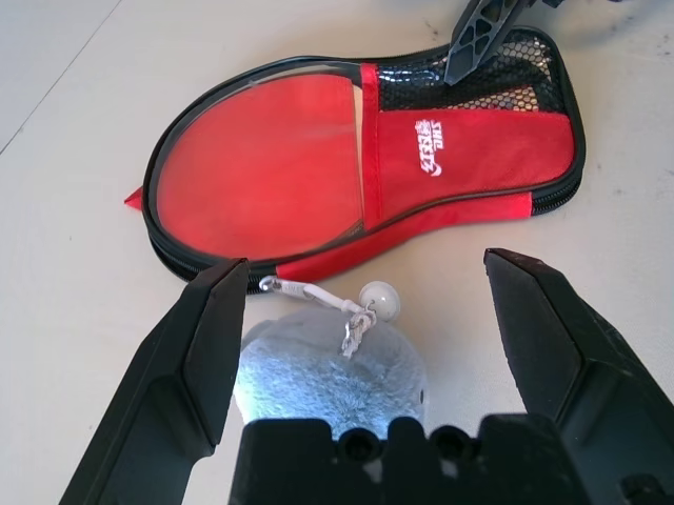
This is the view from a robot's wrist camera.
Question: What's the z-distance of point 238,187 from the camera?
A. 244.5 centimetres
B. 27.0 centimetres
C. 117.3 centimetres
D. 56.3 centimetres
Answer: B

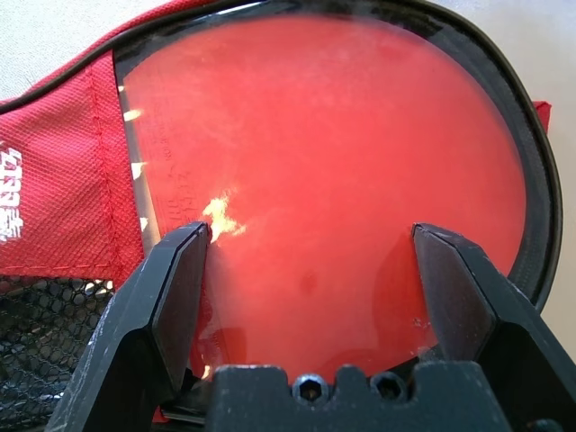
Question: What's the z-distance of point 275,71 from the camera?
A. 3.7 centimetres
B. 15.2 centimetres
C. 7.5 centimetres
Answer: B

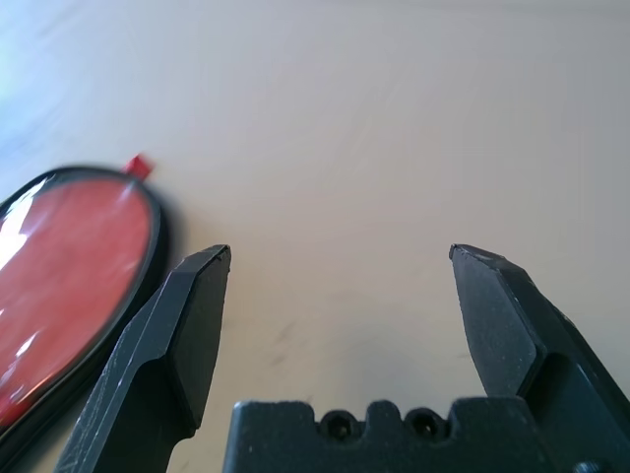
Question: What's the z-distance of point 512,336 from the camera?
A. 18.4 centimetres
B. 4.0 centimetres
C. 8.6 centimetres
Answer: C

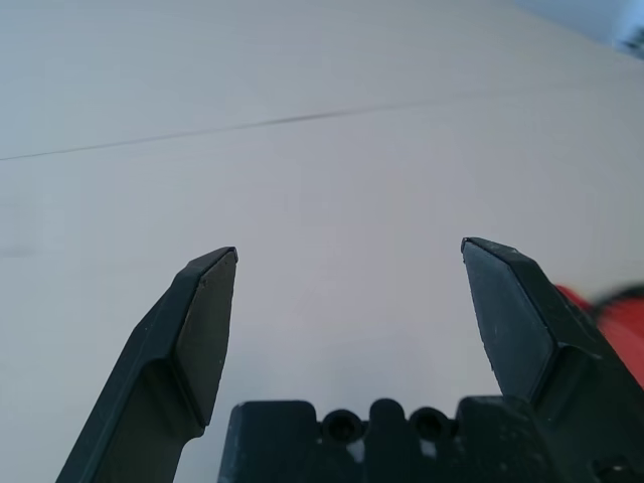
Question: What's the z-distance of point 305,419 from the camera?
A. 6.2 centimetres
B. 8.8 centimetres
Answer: A

